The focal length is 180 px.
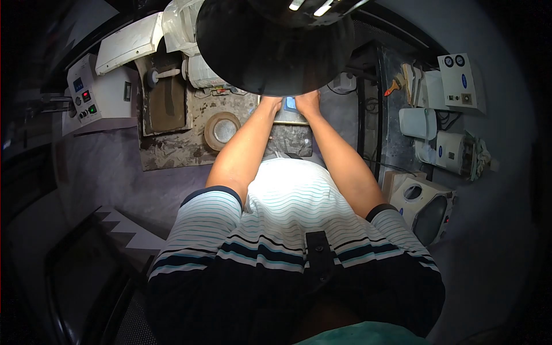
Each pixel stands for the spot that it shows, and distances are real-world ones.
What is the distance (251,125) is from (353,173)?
265 mm

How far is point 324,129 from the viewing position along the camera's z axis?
43.3 cm

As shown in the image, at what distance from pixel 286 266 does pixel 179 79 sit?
663 millimetres

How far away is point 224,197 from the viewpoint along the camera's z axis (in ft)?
0.926

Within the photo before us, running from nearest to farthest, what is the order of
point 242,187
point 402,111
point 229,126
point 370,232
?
point 370,232 → point 242,187 → point 229,126 → point 402,111

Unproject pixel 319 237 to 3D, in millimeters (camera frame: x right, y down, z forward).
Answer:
(69, 82, 248)

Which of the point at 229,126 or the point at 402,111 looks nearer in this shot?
the point at 229,126

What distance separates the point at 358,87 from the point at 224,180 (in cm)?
137.1

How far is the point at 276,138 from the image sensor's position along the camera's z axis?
0.641 meters

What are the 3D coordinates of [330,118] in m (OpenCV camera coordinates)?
(0.469, -0.524, 1.339)

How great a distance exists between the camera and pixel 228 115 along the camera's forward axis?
52.9 centimetres

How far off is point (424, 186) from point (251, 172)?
0.744 m

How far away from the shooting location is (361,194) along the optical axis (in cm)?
35.7

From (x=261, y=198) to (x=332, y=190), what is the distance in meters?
0.143

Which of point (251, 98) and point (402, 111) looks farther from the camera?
point (402, 111)

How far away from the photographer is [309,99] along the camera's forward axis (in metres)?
0.453

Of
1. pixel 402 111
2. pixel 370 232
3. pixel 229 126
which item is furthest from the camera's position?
pixel 402 111

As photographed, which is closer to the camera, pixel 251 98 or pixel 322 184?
pixel 322 184

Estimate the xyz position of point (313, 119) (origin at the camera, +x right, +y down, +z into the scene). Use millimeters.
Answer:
(110, -170, 455)

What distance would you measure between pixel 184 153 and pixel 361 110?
131.4cm

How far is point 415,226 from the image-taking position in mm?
552

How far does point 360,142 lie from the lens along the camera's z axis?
4.231ft

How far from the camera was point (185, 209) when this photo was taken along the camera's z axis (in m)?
0.276
